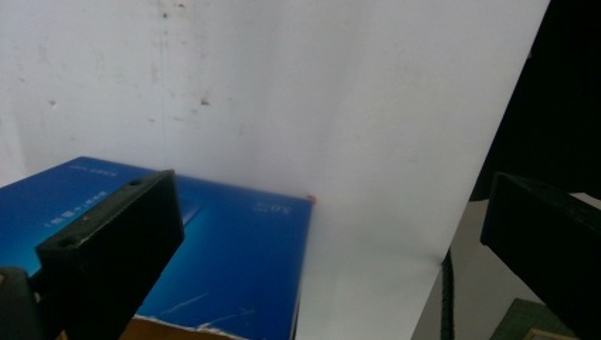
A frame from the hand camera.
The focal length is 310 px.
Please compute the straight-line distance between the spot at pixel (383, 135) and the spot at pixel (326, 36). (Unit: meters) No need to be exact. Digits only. 0.10
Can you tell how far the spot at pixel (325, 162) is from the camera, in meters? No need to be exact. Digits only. 0.29
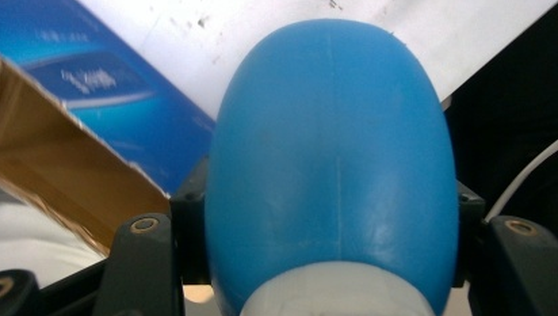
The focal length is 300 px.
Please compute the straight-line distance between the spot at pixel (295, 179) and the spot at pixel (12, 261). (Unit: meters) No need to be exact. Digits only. 0.66
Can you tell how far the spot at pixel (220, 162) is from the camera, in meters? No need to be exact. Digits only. 0.07
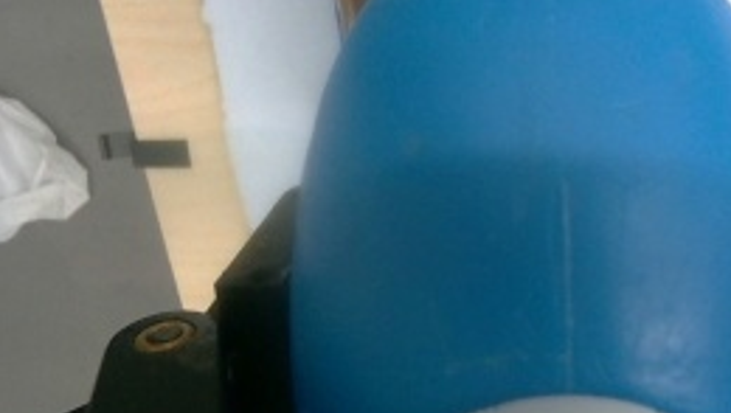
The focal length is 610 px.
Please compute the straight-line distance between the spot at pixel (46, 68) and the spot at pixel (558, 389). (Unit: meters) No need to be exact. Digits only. 1.29
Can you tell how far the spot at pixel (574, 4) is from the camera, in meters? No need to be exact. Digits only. 0.07
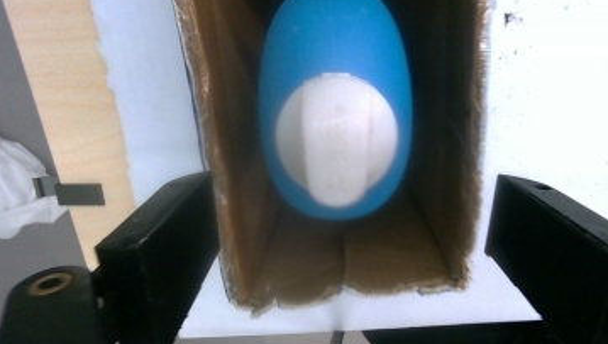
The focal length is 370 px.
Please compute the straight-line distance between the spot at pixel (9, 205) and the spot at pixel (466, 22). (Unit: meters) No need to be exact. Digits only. 1.26
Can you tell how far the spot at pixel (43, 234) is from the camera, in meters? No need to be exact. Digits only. 1.08
